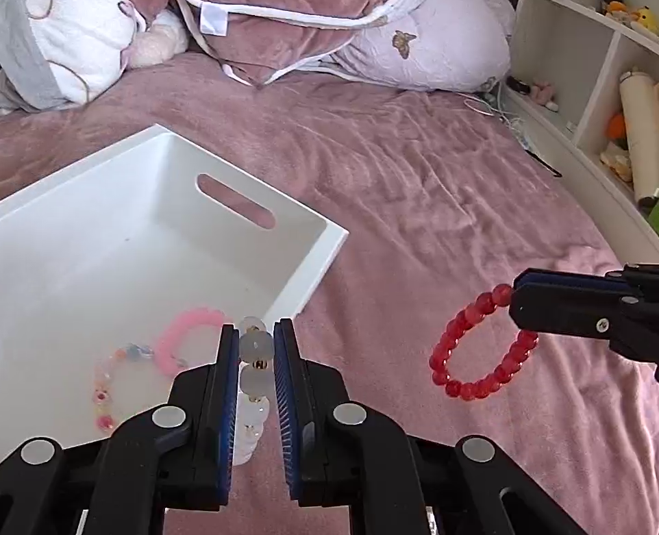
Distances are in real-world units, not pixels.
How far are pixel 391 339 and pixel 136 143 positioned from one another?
28.2 cm

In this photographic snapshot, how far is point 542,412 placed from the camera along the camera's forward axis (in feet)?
1.191

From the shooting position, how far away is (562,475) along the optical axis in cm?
31.3

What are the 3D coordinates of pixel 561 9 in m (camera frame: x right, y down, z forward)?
(0.680, -0.666, 0.867)

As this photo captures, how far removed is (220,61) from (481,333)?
0.696 meters

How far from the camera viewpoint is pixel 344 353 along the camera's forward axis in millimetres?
365

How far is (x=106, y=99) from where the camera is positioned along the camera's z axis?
50.7 centimetres

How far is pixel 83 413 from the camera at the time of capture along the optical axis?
8.99 inches

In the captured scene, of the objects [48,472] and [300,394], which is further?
[300,394]

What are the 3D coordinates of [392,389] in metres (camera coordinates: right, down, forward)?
(0.057, 0.104, 0.349)

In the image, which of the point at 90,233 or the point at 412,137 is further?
the point at 412,137

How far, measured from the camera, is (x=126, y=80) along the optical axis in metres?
0.560

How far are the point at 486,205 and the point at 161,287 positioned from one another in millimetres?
502

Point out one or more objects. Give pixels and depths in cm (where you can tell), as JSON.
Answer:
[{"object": "white bin", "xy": [25, 299], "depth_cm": 24.3}, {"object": "white bead bracelet", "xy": [252, 391]}, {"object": "pink bracelet", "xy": [185, 340]}, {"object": "multicolour bracelet", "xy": [103, 383]}]

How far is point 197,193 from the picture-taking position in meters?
0.350

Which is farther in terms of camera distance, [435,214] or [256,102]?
[256,102]

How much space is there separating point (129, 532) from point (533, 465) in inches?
14.61

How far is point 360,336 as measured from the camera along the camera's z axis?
1.259 feet
